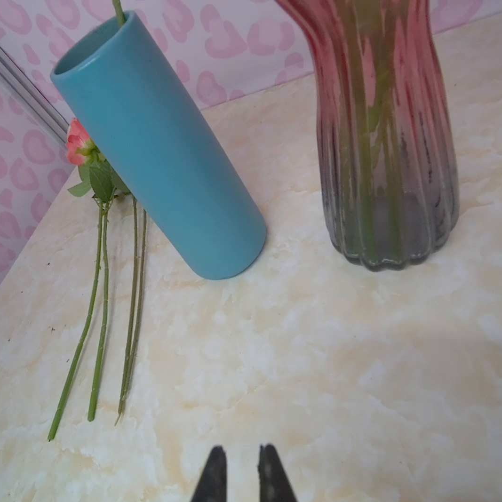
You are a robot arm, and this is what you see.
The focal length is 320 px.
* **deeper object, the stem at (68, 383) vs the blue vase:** the stem
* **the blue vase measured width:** 7.8 cm
